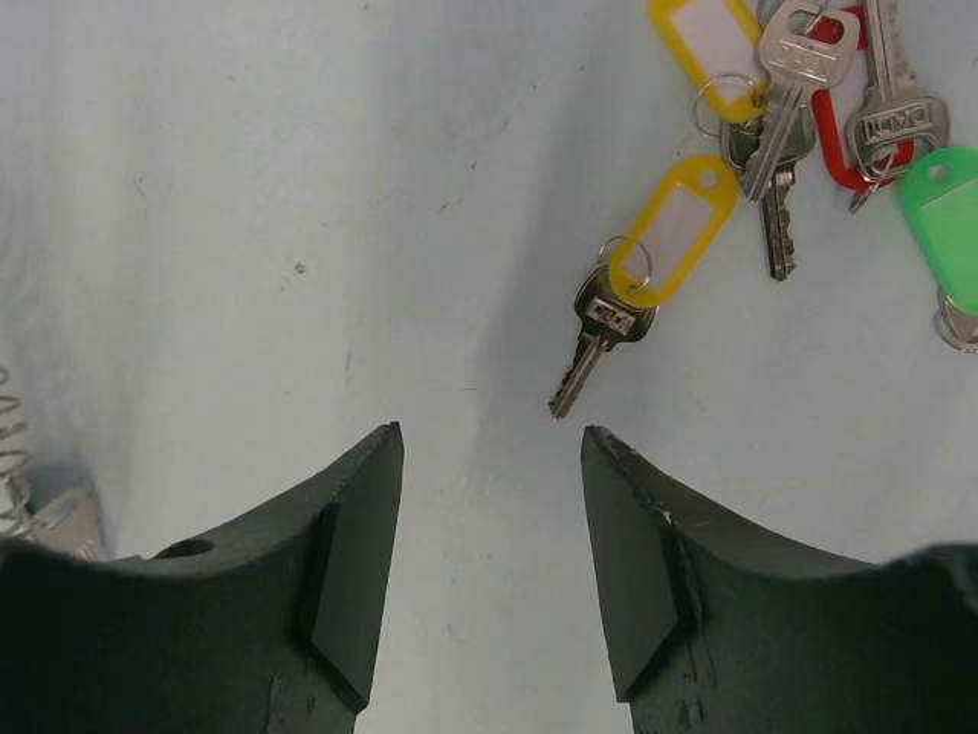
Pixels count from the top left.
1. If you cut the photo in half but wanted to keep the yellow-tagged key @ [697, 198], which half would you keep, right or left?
Right.
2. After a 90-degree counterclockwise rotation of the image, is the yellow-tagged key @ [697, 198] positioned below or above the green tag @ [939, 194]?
Below.
